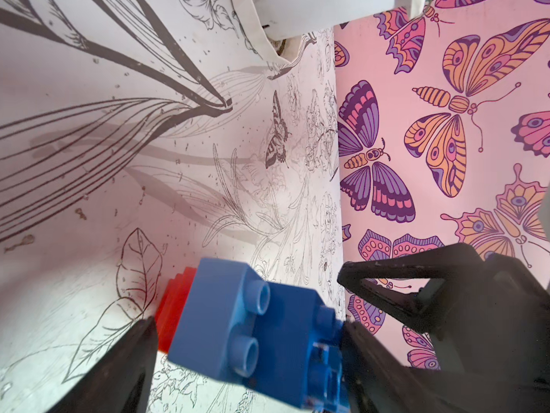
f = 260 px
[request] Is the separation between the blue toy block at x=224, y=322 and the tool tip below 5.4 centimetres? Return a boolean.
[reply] true
